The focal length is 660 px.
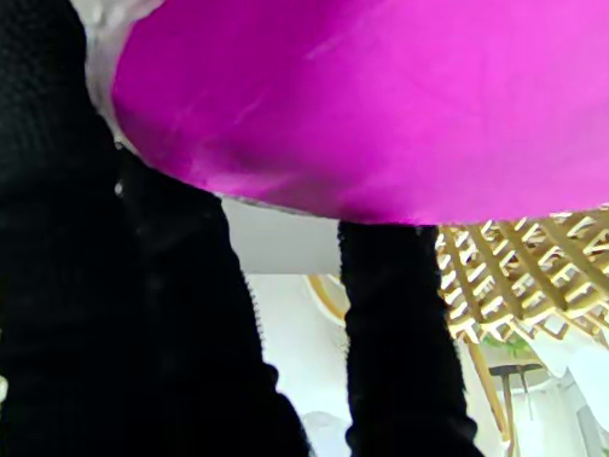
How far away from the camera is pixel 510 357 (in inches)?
34.20

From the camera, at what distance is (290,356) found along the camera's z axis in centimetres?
63.1

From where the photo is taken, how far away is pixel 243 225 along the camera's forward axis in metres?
0.437

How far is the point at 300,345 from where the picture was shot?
641 mm

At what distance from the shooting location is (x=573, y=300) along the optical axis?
19.4 cm

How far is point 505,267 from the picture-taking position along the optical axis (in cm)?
21.8

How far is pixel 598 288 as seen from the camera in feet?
0.613
